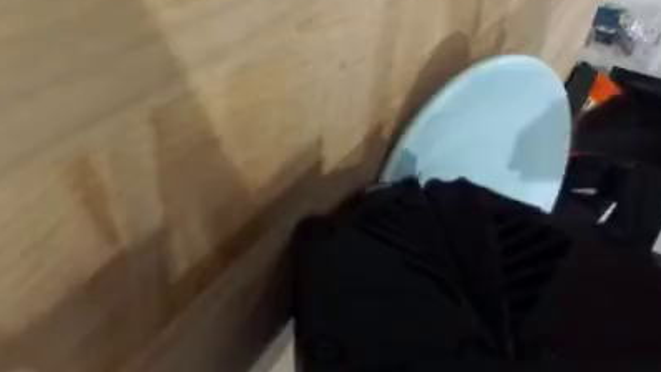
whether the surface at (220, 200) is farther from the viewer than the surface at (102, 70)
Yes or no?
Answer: yes
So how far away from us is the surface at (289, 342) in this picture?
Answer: It's 7.2 inches away.
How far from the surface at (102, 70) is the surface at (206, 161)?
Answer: The distance is about 1.3 inches.
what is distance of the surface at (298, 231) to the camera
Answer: 5.6 inches from the camera.
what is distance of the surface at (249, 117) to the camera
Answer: The surface at (249, 117) sits about 4.4 inches away.
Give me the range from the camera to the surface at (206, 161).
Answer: About 4.1 inches.
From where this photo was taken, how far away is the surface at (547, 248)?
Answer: The depth is 6.4 inches.
